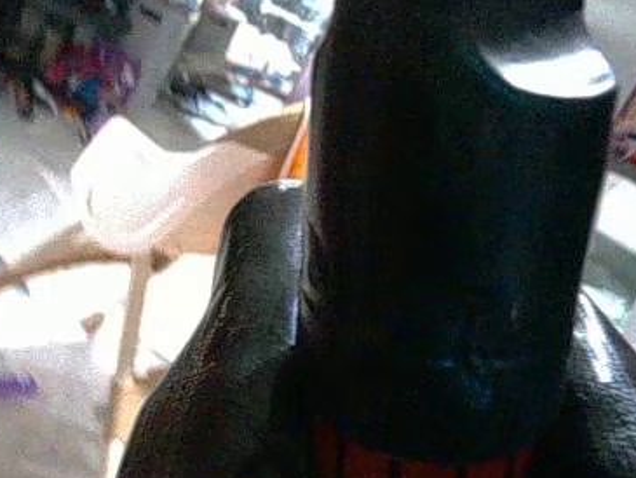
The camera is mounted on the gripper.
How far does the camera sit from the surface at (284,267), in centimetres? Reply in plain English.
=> The distance from the camera to the surface at (284,267) is 7.3 centimetres.
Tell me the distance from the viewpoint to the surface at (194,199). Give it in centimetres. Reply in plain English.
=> The distance between the lens and the surface at (194,199) is 101.1 centimetres.
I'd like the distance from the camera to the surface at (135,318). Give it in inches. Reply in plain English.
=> The distance between the lens and the surface at (135,318) is 41.8 inches.
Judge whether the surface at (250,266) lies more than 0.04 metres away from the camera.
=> Yes.
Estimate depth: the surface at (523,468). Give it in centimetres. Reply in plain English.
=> In camera coordinates, the surface at (523,468) has a depth of 6.0 centimetres.
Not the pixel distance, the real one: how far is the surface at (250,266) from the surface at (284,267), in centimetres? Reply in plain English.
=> Measured in 3D, the distance from the surface at (250,266) to the surface at (284,267) is 0.4 centimetres.
